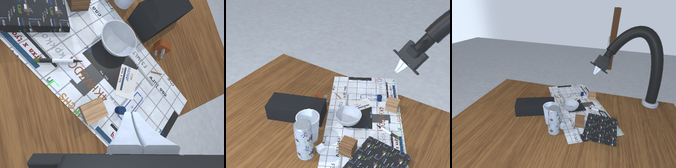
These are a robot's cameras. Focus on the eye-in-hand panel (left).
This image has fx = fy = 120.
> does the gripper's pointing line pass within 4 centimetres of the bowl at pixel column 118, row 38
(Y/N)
N
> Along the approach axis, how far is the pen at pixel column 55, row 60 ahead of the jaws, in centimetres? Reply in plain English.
Moving straight along its axis, the tool tip reaches the level of the pen at pixel column 55, row 60 after 15.2 centimetres.
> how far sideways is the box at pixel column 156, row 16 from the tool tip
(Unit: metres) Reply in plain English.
The left/right displacement of the box at pixel column 156, row 16 relative to the tool tip is 0.095 metres to the right.
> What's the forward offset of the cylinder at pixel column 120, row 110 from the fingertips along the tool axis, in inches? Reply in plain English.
Along the gripper's pointing direction, the cylinder at pixel column 120, row 110 lies ahead of the fingertips by 5.0 inches.
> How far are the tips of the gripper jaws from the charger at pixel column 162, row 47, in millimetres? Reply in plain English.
The Euclidean distance from the gripper fingertips to the charger at pixel column 162, row 47 is 297 millimetres.
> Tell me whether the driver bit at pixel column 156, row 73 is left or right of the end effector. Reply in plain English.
Measured against the claw, the driver bit at pixel column 156, row 73 lies right.
